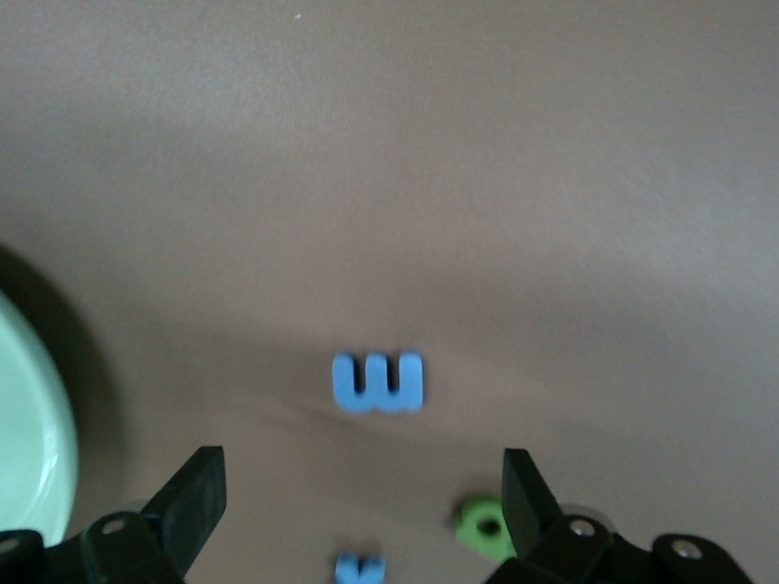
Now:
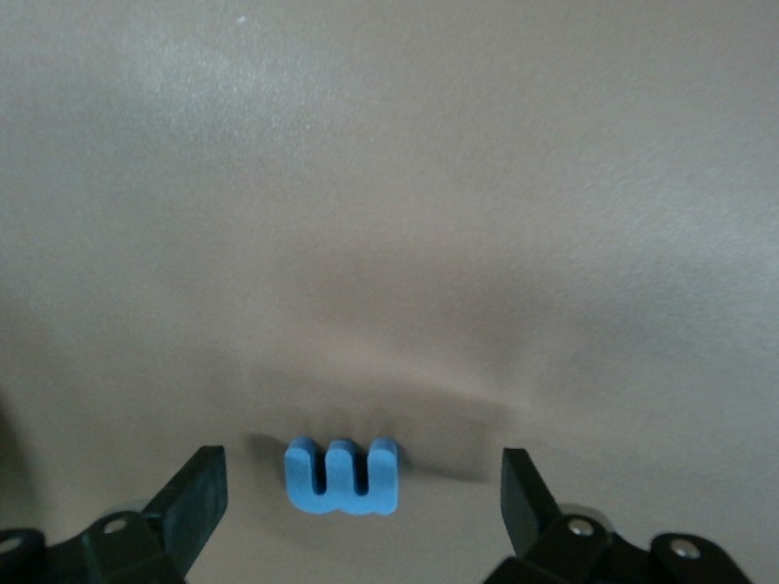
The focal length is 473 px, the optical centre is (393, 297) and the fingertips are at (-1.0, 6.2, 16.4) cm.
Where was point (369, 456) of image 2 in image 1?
[400, 362]
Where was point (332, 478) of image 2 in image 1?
[370, 382]
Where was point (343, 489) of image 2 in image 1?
[379, 391]
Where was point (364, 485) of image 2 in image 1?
[396, 387]
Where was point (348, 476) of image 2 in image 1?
[383, 379]
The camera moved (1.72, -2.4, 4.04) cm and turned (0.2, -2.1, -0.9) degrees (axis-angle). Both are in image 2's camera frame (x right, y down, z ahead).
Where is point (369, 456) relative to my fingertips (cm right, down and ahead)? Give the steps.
Same point in image 1: (400, 362)
Lens distortion: small
With the camera's turn undone = (400, 362) rotated by (-0.2, 2.1, 0.9) degrees = (416, 364)
Disparity in y = 364 - 456 = -92 px
Pixels from centre = 364 - 297 = 67 px
Depth = (focal length * move down - pixels from centre * move ahead) / disparity = (473 * (-2.4) - 67 * 4.04) / (-92) = (-1135.2 - 270.68) / (-92) = -1405.88 / (-92) = 15.3 cm
Right of the camera = (x - centre x) * depth / focal length = (369 - 393) * 15.3 / 473 = -0.8 cm
Down from the camera = (y - centre y) * depth / focal length = (456 - 297) * 15.3 / 473 = 5.1 cm
From the fingertips = (right, down, depth) - fingertips = (-0.8, 5.1, 15.3) - (-1.0, 6.2, 16.4) = (0.2, -1.1, -1.1) cm
Between the fingers? maybe
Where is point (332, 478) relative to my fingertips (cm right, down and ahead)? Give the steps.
Same point in image 1: (370, 382)
Lens distortion: small
With the camera's turn undone = (370, 382) rotated by (-0.2, 2.1, 0.9) degrees = (386, 383)
Disparity in y = 383 - 478 = -95 px
Pixels from centre = 383 - 297 = 86 px
Depth = (focal length * move down - pixels from centre * move ahead) / disparity = (473 * (-2.4) - 86 * 4.04) / (-95) = (-1135.2 - 347.44) / (-95) = -1482.64 / (-95) = 15.6 cm
Right of the camera = (x - centre x) * depth / focal length = (332 - 393) * 15.6 / 473 = -2.0 cm
Down from the camera = (y - centre y) * depth / focal length = (478 - 297) * 15.6 / 473 = 6.0 cm
From the fingertips = (right, down, depth) - fingertips = (-2.0, 6.0, 15.6) - (-1.0, 6.2, 16.4) = (-1.0, -0.2, -0.8) cm
Between the fingers? yes
